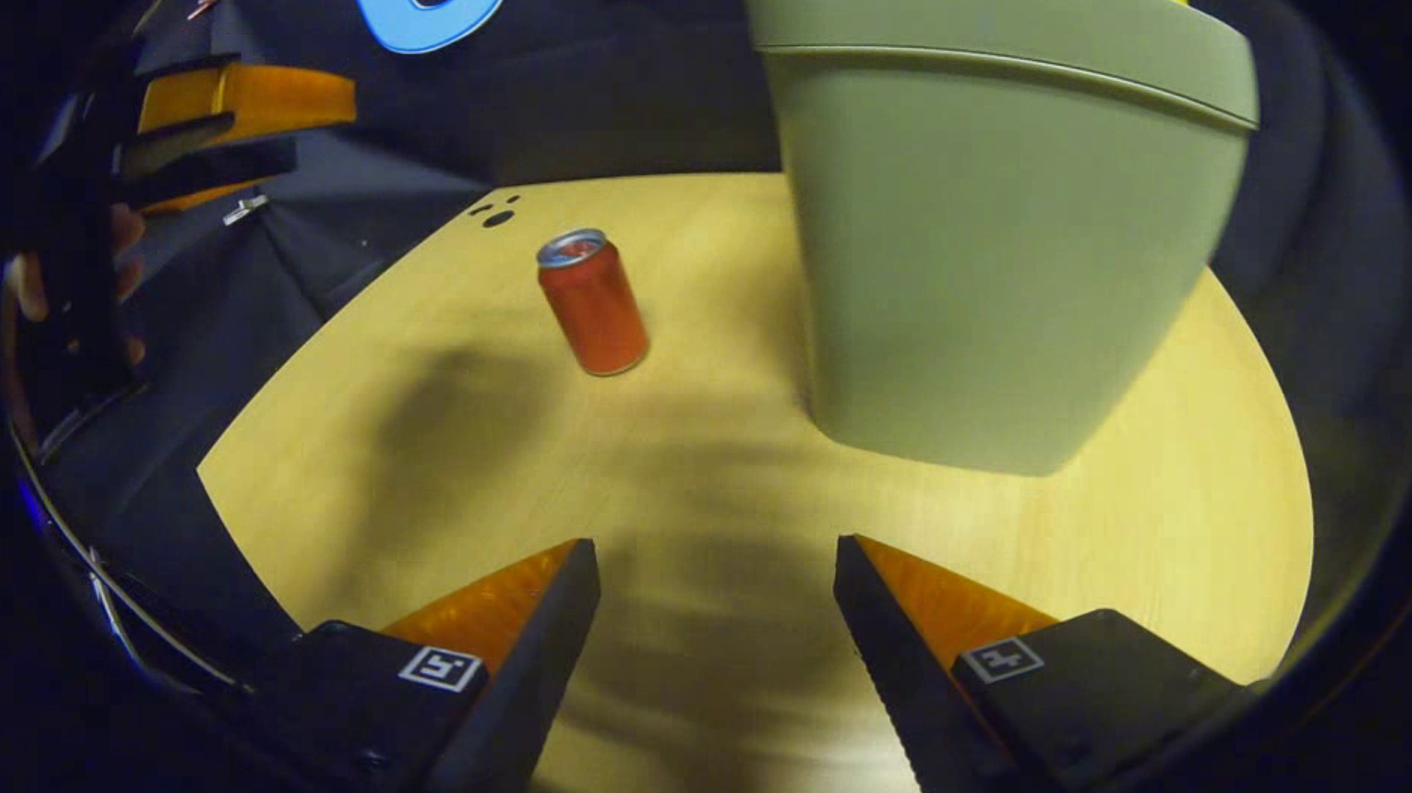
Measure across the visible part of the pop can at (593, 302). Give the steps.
Physical size ≈ 6.0 cm
Opposite edges: (556, 317), (631, 289)
Size in the image = √((631 − 556)² + (317 − 289)²) = 80 px
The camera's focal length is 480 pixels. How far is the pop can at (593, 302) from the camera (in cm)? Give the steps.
Distance = focal length × physical size ÷ size in the image = 480 × 6.0 ÷ 80 = 36.0 cm
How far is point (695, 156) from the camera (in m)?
0.620
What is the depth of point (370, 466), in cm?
34.6
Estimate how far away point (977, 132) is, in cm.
12.6
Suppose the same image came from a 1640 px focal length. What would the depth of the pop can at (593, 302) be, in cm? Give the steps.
Distance = focal length × physical size ÷ size in the image = 1640 × 6.0 ÷ 80 = 123.0 cm
